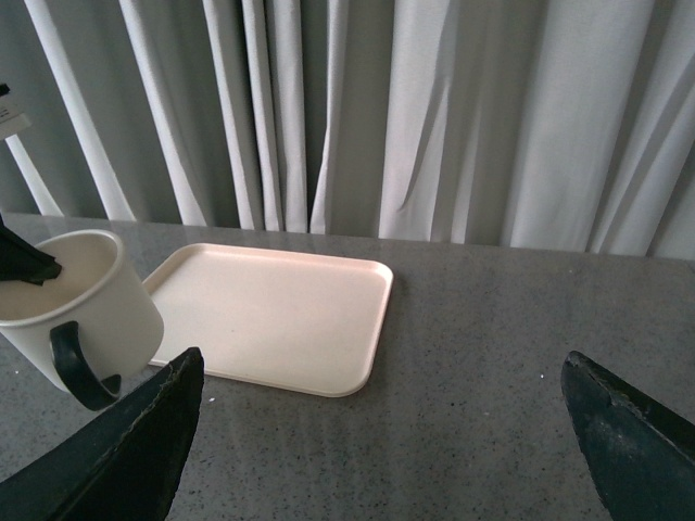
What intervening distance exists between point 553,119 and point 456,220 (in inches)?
6.89

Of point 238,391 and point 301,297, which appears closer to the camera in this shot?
point 238,391

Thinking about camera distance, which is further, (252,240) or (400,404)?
(252,240)

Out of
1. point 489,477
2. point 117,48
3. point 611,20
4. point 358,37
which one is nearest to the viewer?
point 489,477

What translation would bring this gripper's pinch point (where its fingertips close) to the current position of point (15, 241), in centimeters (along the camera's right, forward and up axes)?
(-21.8, 17.1, 3.8)

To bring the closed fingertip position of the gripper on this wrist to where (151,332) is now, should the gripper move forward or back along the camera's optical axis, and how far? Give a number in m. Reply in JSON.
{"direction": "forward", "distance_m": 0.200}

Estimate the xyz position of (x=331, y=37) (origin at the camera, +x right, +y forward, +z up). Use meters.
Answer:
(-0.018, 0.487, 0.259)

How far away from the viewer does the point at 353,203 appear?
25.30 inches

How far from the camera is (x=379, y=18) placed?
1.622 feet

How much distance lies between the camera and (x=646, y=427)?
0.245ft

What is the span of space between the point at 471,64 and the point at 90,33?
0.50 m

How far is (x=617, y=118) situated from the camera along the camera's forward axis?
47.2cm

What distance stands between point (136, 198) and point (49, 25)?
25.2 centimetres

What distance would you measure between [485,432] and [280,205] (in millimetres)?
432

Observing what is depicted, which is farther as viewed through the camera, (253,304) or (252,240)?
(252,240)

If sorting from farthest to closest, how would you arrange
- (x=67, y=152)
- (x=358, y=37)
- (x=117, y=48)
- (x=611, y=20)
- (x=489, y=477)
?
(x=67, y=152) → (x=117, y=48) → (x=358, y=37) → (x=611, y=20) → (x=489, y=477)

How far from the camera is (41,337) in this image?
9.58 inches

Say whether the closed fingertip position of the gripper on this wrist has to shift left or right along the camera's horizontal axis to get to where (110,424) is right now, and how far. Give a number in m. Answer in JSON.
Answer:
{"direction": "left", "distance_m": 0.048}

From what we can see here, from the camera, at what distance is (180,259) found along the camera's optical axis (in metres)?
0.60

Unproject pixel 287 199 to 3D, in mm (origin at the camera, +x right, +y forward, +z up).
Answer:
(-90, 642, 99)

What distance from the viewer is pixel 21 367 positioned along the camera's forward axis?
0.43 m

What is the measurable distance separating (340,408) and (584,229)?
406 mm

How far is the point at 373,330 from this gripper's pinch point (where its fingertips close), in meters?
0.37

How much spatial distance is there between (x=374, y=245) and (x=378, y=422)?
307 mm

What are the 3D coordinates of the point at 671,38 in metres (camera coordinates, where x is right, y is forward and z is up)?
(0.323, 0.428, 0.227)

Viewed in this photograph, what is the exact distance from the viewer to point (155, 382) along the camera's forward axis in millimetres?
83

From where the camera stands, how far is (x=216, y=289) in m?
0.55
